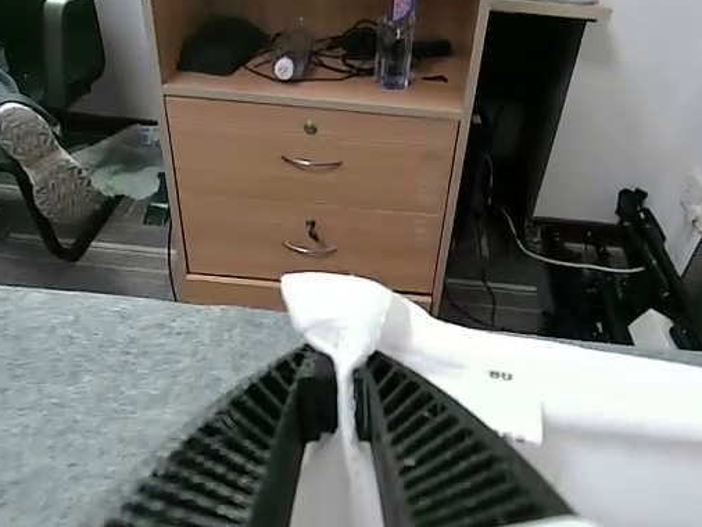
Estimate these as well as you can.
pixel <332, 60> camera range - 119.1 cm
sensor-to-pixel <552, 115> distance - 148.3 cm
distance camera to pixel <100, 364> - 40.4 cm
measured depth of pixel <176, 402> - 37.5 cm
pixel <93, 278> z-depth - 149.6 cm
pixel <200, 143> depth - 109.8 cm
